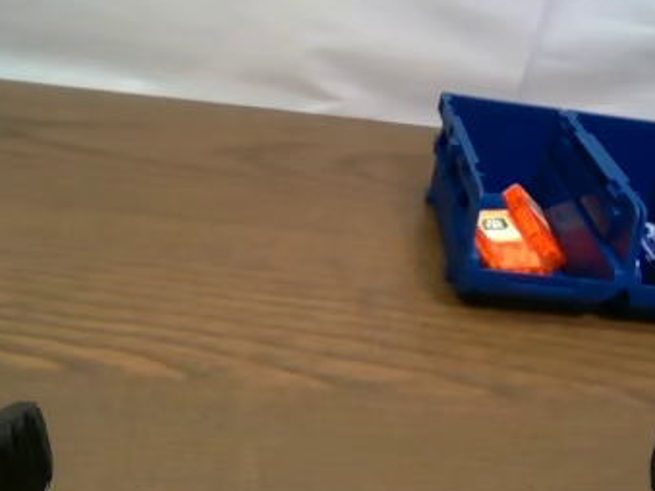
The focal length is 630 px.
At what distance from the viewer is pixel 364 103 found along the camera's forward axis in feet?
1.975

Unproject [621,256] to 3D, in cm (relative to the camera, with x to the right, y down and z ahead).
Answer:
(17.6, 0.6, 37.1)

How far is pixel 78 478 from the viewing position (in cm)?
27.2

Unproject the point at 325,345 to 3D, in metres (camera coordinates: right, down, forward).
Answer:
(-0.001, 0.056, 0.356)

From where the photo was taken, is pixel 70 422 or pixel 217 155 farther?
pixel 217 155

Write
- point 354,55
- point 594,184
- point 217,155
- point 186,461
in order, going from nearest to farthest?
point 186,461 → point 594,184 → point 217,155 → point 354,55

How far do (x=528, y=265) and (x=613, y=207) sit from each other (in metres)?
0.062

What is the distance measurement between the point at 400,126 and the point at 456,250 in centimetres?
25.5

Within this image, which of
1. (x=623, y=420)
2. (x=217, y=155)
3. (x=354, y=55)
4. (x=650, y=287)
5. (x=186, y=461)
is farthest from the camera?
(x=354, y=55)

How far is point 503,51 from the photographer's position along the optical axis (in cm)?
57.0

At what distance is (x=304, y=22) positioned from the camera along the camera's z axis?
55.7 centimetres

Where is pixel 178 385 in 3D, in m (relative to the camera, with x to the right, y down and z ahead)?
(-0.075, 0.070, 0.320)

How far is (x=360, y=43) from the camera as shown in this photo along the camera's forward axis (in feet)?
1.861

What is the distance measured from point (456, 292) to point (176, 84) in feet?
1.136

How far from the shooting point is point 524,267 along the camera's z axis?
1.294 feet

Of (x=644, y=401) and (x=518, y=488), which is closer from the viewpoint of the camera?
(x=518, y=488)

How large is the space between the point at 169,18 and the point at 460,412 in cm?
42.7

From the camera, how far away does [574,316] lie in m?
0.402

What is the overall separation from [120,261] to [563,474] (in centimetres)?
27.6

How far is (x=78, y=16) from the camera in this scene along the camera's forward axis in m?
0.557

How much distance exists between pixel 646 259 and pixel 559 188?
0.262ft

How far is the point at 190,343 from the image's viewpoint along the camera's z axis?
34.5cm

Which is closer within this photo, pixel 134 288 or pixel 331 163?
pixel 134 288
